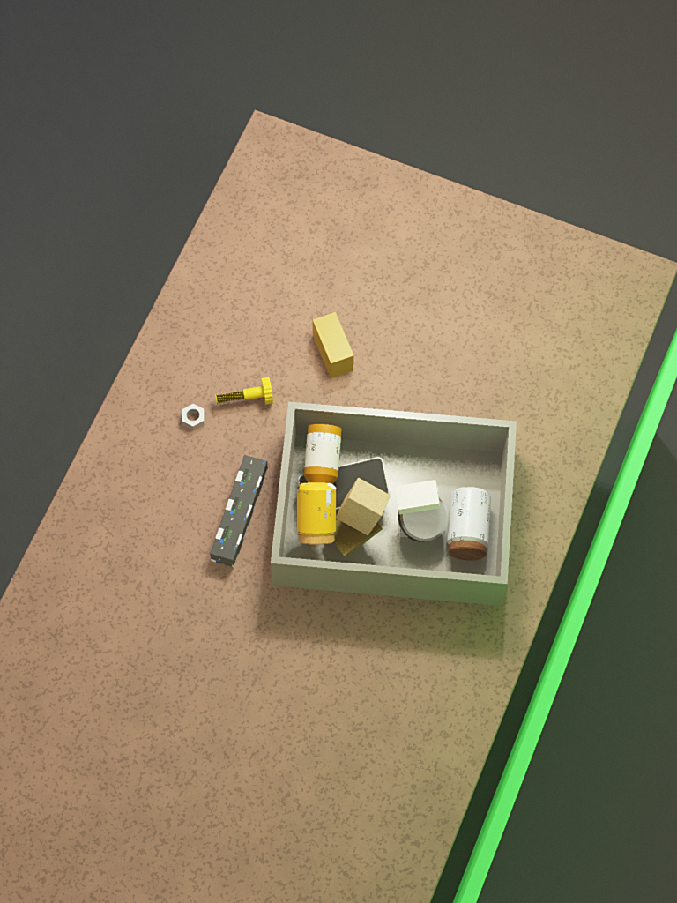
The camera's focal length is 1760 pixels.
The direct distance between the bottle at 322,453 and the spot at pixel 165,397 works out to 0.35 m.
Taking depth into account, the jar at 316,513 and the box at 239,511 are 0.18 m apart.
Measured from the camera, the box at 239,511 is 3.09 m away.
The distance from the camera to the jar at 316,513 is 2.97 m.
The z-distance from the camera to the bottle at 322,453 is 3.04 m.
